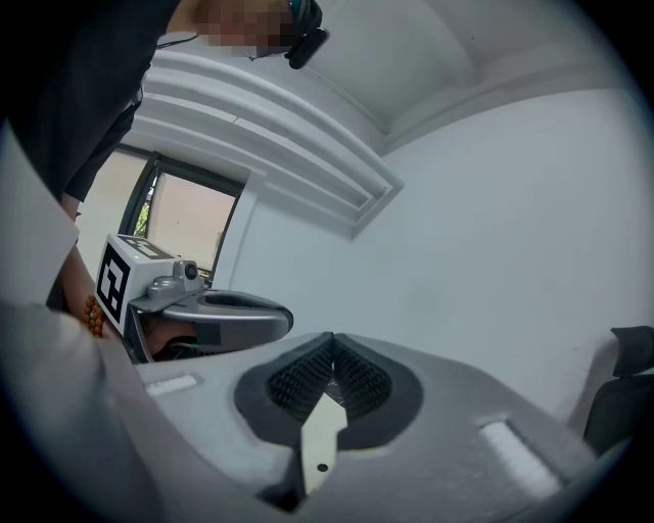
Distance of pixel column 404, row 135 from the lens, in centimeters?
140.8 centimeters
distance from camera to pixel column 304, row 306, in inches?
50.7 inches
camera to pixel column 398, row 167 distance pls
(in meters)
1.240 meters
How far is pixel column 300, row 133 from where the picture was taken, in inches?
34.4 inches
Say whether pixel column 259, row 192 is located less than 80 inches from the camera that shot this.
yes
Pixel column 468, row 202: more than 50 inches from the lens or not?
no
